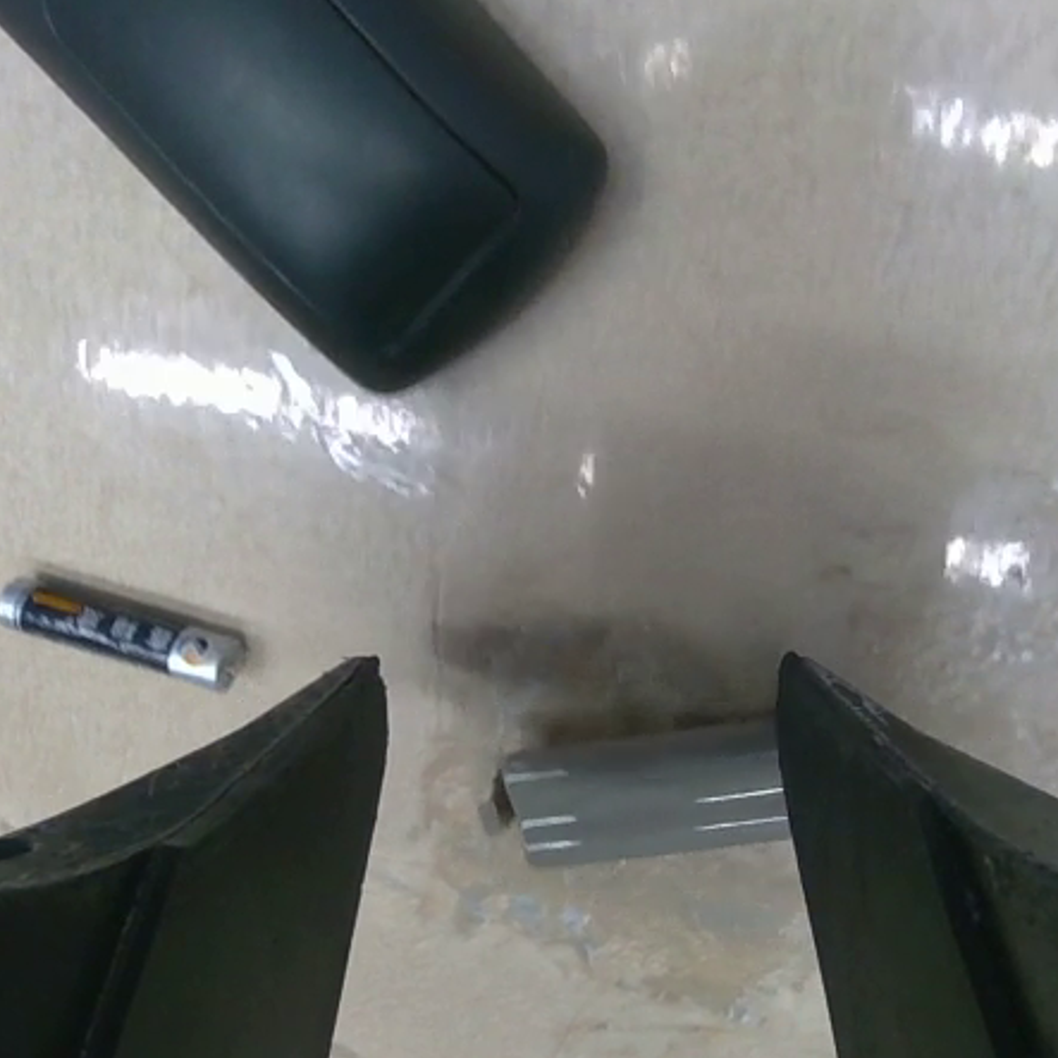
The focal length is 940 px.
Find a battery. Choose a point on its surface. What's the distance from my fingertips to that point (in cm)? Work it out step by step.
Where the fingertips would meet: at (578, 677), depth ≈ 14.9 cm
Battery: at (115, 626), depth ≈ 16.1 cm
Forward = object depth − fingertip depth = 16.1 − 14.9 = 1.2 cm
Right of the fingertips ≈ -8.0 cm
Down from the fingertips ≈ -0.7 cm
Straight-line distance = √(forward² + right² + down²) = √(1.2² + (-8.0)² + (-0.7)²) = 8.1 cm
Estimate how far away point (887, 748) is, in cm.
10.1
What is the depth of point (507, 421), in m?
0.14
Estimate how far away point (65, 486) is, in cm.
16.1
